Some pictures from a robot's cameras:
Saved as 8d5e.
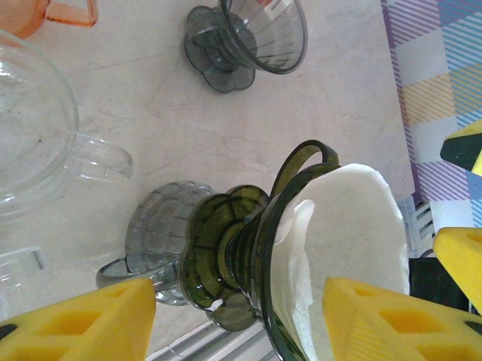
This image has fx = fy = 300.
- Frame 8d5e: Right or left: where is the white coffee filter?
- Right
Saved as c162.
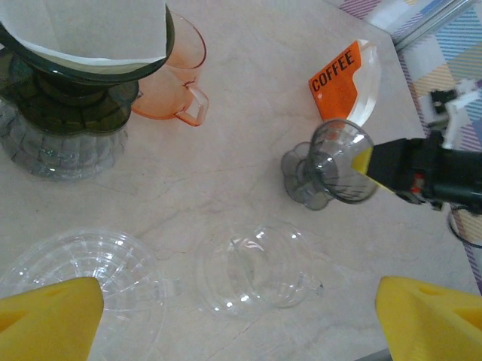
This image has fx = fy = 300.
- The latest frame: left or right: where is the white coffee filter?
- Left
